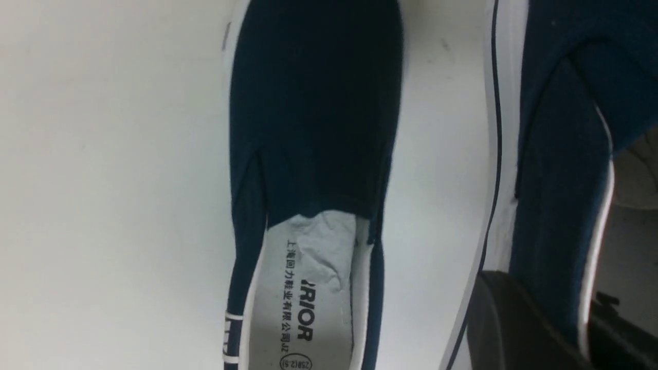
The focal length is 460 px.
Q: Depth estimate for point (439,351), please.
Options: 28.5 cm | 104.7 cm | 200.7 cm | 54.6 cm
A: 28.5 cm
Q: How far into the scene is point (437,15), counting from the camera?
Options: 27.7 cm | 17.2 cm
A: 27.7 cm
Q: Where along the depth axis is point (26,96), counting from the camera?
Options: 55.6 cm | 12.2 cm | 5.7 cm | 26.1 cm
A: 26.1 cm
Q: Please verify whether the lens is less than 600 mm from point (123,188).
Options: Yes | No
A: Yes
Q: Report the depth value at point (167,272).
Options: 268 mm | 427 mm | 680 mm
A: 268 mm
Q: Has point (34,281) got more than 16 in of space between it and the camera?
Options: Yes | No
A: No
